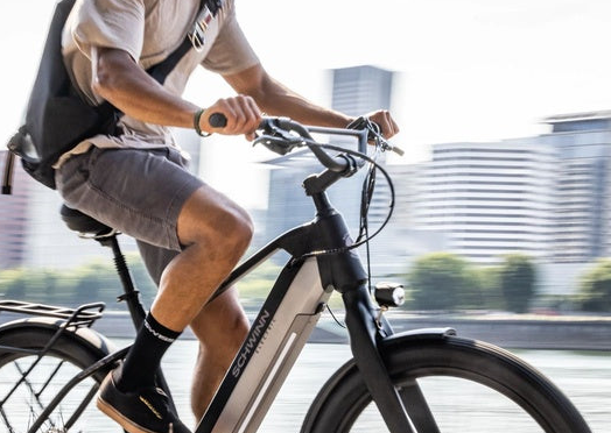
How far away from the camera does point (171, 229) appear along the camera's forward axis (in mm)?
2648

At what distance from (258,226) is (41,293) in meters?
67.5

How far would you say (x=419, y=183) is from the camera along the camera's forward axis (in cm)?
587

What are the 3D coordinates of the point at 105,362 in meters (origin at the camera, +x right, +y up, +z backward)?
(-0.53, -0.39, -2.92)

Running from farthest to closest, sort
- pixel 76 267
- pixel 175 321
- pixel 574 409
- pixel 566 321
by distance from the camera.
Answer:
pixel 76 267 > pixel 566 321 > pixel 175 321 > pixel 574 409

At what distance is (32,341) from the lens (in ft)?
10.2

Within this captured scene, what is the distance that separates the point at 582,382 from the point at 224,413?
3035cm

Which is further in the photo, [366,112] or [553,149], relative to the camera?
[553,149]

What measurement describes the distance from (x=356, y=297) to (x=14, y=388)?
112cm

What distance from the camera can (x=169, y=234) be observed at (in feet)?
8.71

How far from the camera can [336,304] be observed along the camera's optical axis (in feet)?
8.67

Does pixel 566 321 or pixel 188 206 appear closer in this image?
pixel 188 206

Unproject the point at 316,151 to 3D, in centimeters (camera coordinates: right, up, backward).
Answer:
(2, 14, -251)

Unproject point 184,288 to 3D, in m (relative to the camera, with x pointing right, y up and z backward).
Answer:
(-0.29, -0.17, -2.63)

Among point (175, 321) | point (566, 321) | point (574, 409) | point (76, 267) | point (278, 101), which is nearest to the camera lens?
point (574, 409)

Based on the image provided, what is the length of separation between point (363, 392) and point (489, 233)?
2360 inches

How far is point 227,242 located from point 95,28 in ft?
1.90

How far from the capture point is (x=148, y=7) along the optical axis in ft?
9.04

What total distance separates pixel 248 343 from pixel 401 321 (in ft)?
191

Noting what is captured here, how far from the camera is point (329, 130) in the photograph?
246cm

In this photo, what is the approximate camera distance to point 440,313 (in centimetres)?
6626

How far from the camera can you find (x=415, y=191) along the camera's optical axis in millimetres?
4453

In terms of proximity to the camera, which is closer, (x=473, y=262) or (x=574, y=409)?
(x=574, y=409)
